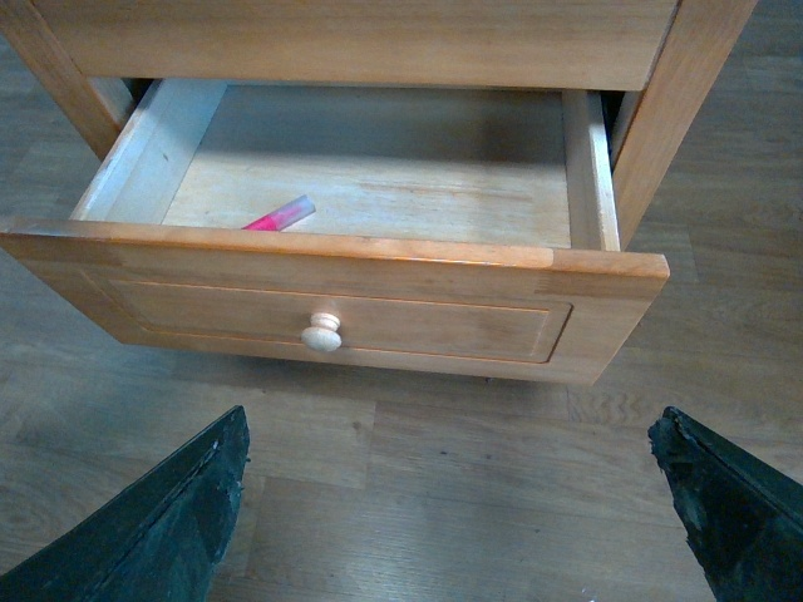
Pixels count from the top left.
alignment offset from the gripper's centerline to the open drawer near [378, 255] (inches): left 0.8; down 1.3
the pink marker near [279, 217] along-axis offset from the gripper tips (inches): 11.6
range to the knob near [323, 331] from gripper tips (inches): 8.0
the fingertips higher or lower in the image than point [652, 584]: higher
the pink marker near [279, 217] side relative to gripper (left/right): left
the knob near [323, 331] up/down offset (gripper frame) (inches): down 3.6
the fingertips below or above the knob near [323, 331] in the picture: below
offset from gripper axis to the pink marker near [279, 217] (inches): left 4.1; down 2.5
